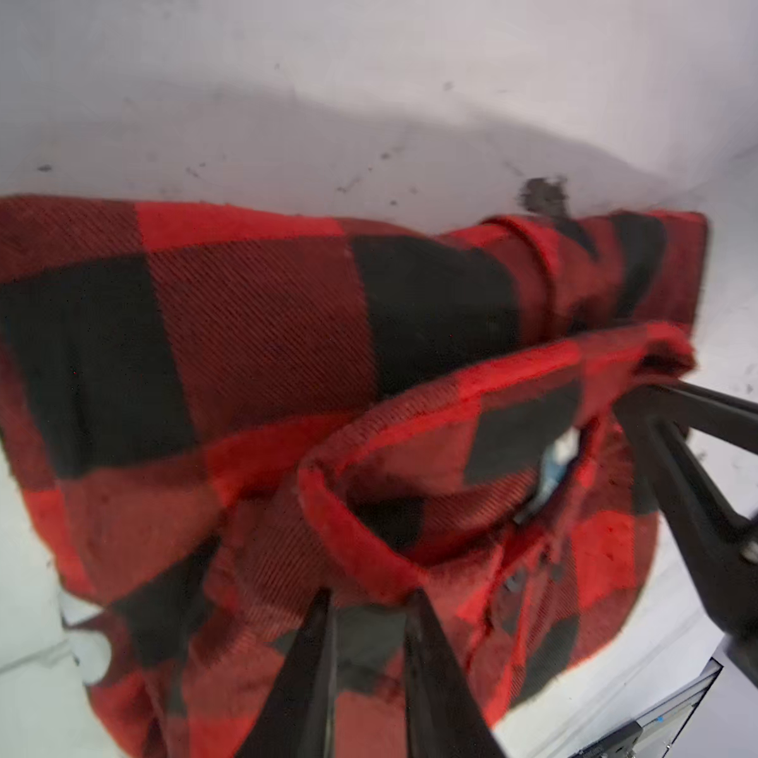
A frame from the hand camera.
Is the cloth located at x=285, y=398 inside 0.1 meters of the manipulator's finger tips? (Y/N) Y
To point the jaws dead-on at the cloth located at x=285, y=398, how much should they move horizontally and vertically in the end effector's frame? left 0.019 meters, up 0.041 meters
